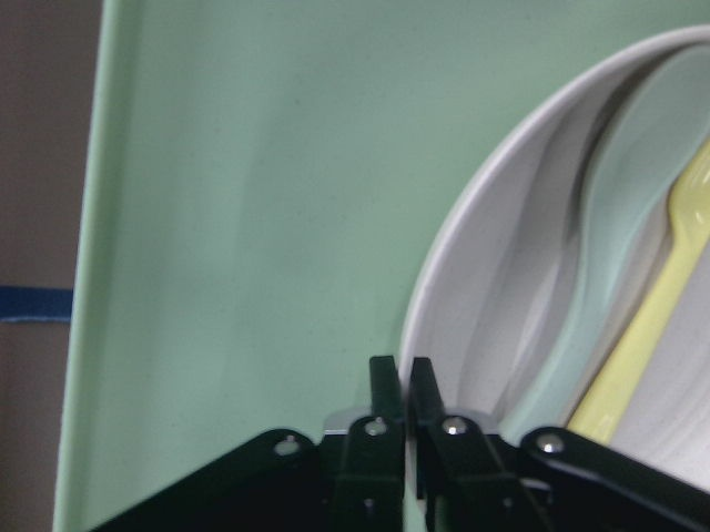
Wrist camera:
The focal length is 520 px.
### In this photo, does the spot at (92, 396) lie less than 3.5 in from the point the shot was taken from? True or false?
false

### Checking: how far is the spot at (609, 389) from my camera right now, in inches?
7.7 in

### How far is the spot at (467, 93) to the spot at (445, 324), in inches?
2.9 in

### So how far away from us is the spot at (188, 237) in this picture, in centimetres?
14.4 cm

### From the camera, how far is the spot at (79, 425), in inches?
5.8 in

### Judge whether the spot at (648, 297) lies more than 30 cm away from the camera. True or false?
false

